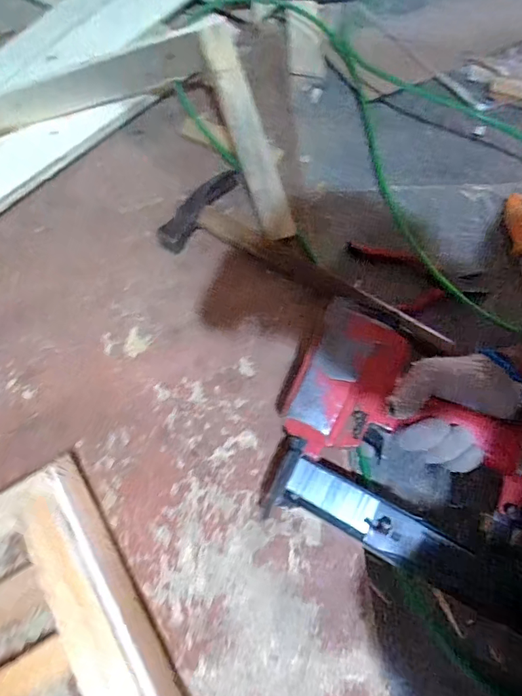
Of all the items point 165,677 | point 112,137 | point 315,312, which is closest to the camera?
point 165,677

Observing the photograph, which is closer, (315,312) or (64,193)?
(315,312)

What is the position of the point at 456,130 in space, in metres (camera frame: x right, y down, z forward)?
(0.302, -0.337, 0.624)

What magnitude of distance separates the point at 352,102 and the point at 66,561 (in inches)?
29.33

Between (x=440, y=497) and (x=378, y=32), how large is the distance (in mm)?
812

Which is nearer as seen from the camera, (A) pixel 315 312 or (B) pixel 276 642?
(B) pixel 276 642

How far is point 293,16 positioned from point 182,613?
2.997 feet

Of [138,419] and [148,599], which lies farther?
[138,419]

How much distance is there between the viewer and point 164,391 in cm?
47.2

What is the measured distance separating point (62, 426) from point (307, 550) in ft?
1.000

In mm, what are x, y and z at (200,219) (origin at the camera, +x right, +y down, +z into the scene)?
(-80, -169, 529)

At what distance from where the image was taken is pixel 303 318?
502mm

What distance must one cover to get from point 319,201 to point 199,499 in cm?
42.2

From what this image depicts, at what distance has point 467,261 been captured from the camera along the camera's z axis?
1.826ft

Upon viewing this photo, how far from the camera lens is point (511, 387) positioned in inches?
14.59

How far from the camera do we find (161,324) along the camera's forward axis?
505 millimetres

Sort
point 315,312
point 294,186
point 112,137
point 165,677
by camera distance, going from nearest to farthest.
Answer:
point 165,677 < point 315,312 < point 294,186 < point 112,137

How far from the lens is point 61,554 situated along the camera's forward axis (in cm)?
35.8

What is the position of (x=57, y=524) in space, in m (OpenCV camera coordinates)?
(-0.184, 0.160, 0.364)

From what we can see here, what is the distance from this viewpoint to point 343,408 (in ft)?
1.268

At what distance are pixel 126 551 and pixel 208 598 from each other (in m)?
0.096

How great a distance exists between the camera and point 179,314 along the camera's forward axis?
1.678ft

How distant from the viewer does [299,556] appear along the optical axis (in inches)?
16.35
